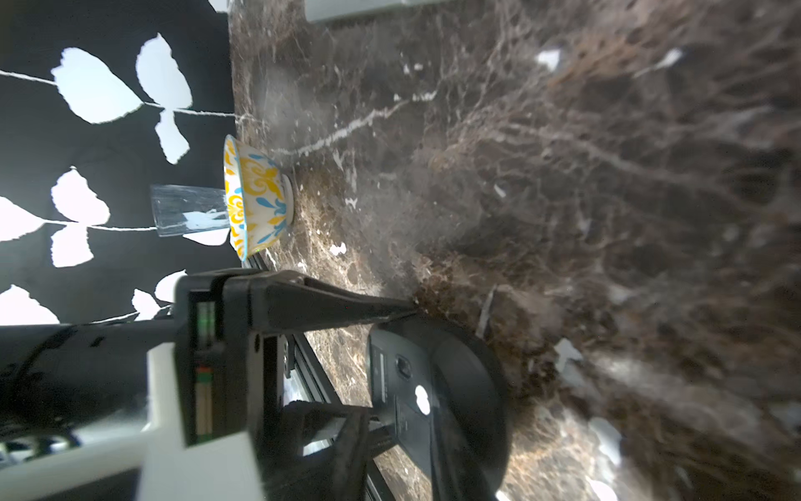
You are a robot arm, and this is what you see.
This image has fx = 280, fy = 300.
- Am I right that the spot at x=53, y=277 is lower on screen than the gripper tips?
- No.
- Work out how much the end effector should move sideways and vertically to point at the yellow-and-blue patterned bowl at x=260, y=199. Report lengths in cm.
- Left by 13.0 centimetres / up by 1.6 centimetres.
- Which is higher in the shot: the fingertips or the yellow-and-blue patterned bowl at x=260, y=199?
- The yellow-and-blue patterned bowl at x=260, y=199.
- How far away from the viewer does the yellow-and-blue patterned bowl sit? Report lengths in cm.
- Around 26.3 centimetres.
